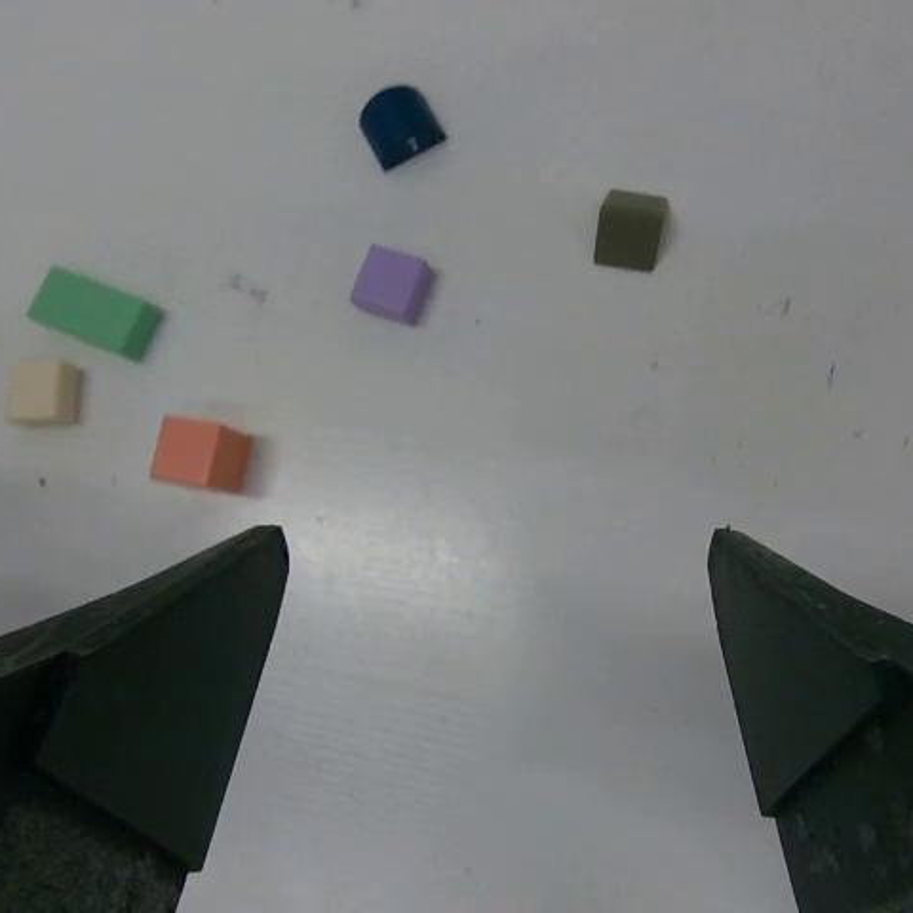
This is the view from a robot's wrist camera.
Operator: If the camera pans steadily, which direction, right or left, makes the green block at (73, 305) drop out of view soonest?
Robot: right
Operator: If a tool sweeps the orange block at (204, 455) rightward in the camera image, does the orange block at (204, 455) get closer to the olive block at (630, 217)?
Robot: yes
Operator: Once the picture is given a quarter turn to the right, is the olive block at (630, 217) positioned higher or lower than the purple cube at (394, 280)?
Robot: lower
Operator: If someone meant to list the purple cube at (394, 280) and the green block at (73, 305) from right to left but mistakenly went left to right, which would they name first, the green block at (73, 305) or the purple cube at (394, 280)?
Robot: the green block
Operator: Which word, left or right, makes 'the dark blue block at (398, 122) is not to the ___ of the gripper' false from the camera's view?
Robot: left
Operator: Rotate the picture so its left edge becomes the top. Is the dark blue block at (398, 122) now above or below the orange block at (204, 455)?
Robot: below
